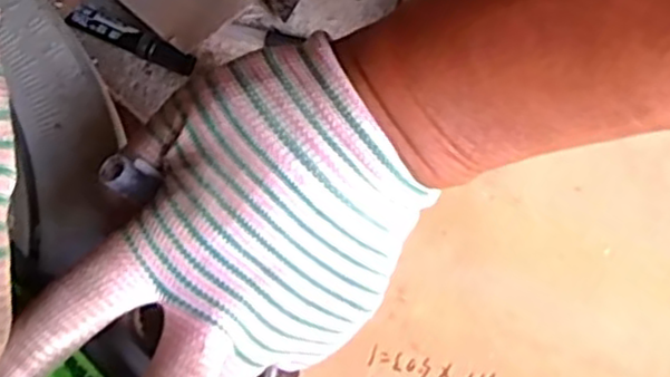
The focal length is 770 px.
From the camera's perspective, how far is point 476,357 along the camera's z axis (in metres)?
0.371

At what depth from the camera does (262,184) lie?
0.268 meters

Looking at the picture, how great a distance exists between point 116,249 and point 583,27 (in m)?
0.162

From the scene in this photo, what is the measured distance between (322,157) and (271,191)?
0.022 m

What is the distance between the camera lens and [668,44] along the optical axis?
0.214m

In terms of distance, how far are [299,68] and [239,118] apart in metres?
0.030

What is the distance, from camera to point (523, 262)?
0.408 meters

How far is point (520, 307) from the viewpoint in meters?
0.393

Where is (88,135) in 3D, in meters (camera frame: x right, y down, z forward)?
(-0.111, -0.023, 0.332)

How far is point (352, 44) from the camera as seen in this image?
0.281 meters

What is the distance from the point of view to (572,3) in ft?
0.737

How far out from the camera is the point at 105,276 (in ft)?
0.843

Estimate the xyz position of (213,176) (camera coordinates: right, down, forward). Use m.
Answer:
(-0.043, -0.004, 0.266)

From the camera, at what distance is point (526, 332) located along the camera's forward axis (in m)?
0.385

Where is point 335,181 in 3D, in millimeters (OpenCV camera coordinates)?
(-1, -3, 277)

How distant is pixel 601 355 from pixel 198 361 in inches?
8.30
